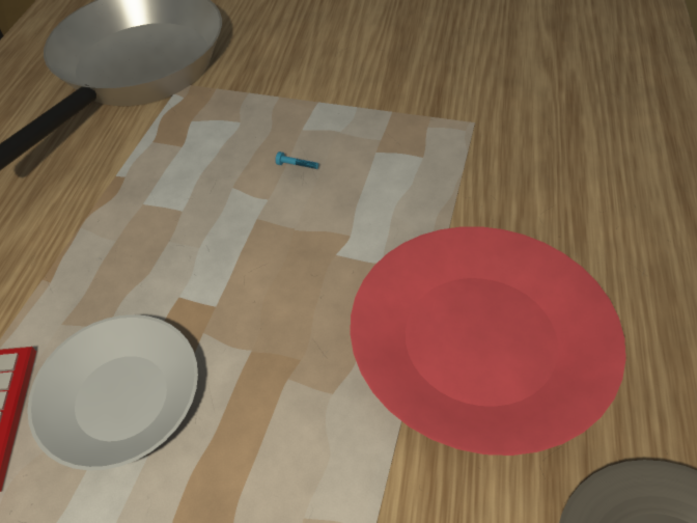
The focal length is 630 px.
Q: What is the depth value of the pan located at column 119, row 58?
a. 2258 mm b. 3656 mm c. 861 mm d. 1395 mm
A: c. 861 mm
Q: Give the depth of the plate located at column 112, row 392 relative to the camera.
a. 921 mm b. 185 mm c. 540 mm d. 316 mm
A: c. 540 mm
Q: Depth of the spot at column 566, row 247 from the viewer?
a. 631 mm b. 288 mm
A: a. 631 mm
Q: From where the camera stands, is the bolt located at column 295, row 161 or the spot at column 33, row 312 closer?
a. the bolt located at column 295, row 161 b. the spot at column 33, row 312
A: b. the spot at column 33, row 312
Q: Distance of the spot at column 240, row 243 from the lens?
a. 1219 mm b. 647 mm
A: b. 647 mm
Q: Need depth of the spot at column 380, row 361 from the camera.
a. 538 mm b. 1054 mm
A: a. 538 mm
